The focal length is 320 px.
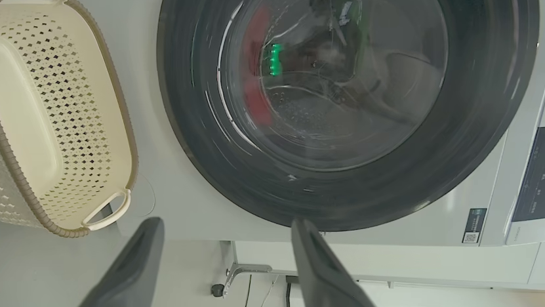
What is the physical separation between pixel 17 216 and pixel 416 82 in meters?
0.485

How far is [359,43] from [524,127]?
8.92 inches

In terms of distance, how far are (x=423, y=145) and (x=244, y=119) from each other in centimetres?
23.1

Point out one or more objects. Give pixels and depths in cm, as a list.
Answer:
- door [482, 77]: 38.5 cm

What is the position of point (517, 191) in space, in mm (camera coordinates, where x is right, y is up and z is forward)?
(326, -52, 454)

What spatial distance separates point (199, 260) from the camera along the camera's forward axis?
1100 millimetres

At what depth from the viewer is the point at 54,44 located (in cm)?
37.4

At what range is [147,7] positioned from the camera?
1.273 ft

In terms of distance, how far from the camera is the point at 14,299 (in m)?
0.393

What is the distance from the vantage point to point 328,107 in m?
0.456

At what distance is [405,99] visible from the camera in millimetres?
425

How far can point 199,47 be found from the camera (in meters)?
0.392

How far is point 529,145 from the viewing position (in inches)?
17.07

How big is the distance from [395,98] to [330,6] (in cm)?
13.5

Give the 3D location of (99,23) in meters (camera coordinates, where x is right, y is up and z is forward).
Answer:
(-0.216, 0.164, 0.398)
